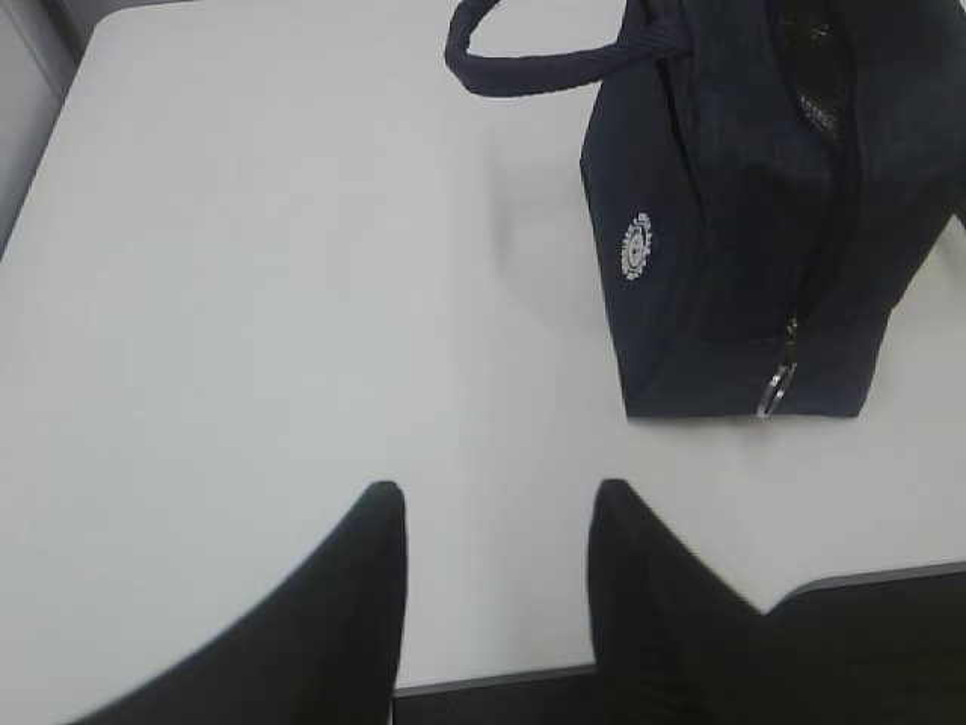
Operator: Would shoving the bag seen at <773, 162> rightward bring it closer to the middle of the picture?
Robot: no
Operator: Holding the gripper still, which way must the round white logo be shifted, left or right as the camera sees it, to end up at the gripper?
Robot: left
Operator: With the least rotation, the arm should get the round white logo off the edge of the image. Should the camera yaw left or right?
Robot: left
